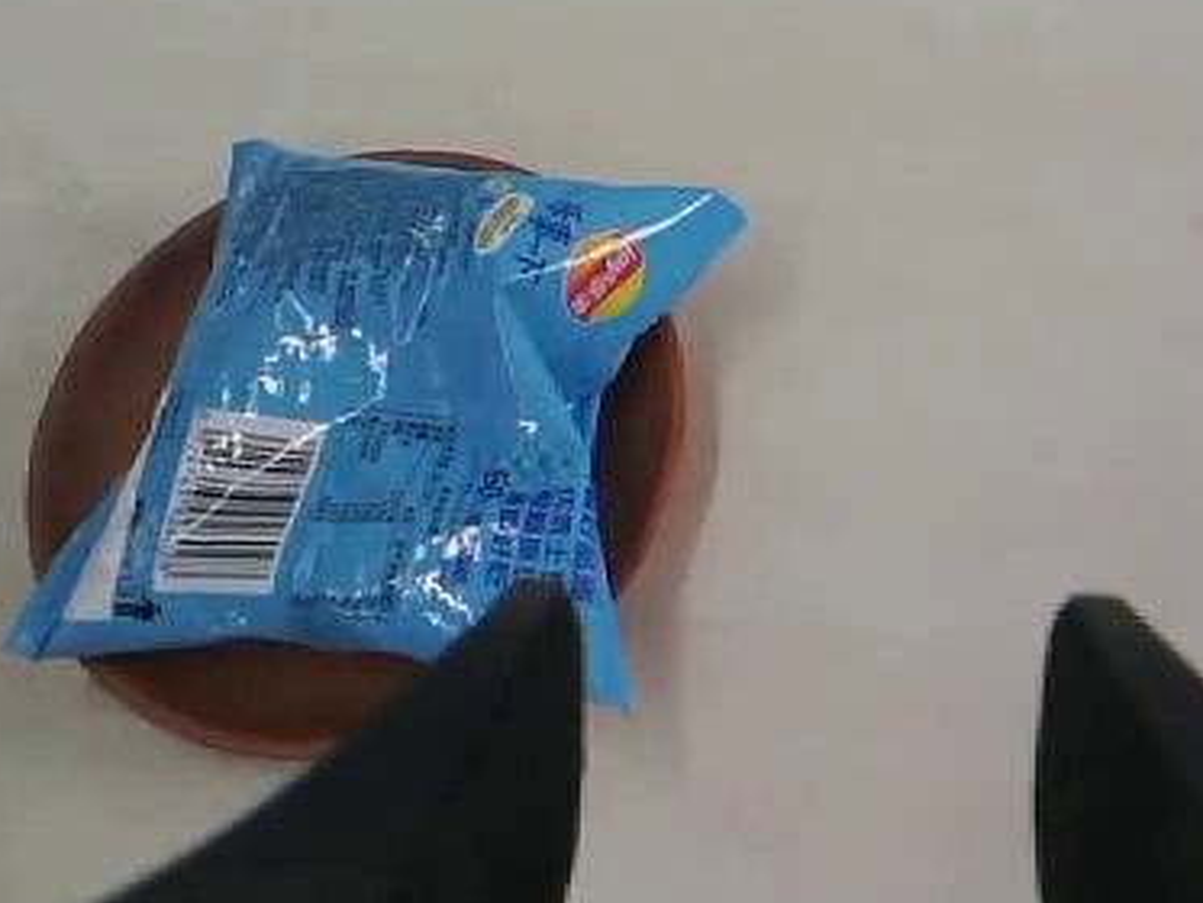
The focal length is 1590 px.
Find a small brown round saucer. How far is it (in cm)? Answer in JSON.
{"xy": [246, 698], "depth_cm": 33.4}
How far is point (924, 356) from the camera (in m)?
0.380
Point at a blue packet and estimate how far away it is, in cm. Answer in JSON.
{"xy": [369, 449], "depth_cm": 32.8}
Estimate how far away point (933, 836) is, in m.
0.325
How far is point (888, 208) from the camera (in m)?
0.401
